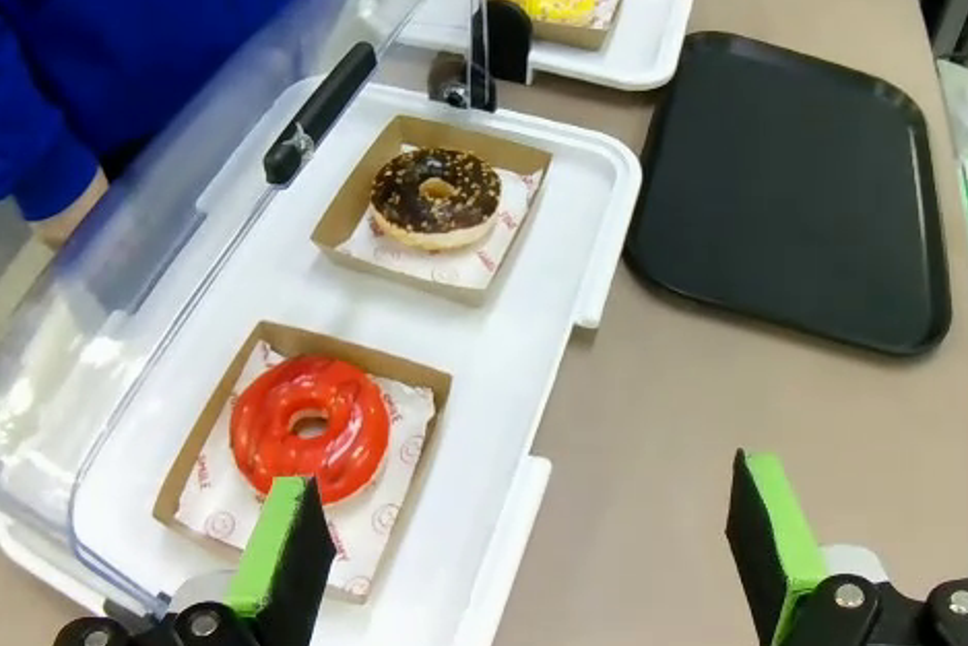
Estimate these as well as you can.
### Gust hitting the red donut near <308, 389> on its outward-facing side: would it move right or left in the photo?
Options: right | left
right

### Should the operator aim the camera further right or left to push the black tray near <789, 203> out of the frame sooner?
Options: left | right
left

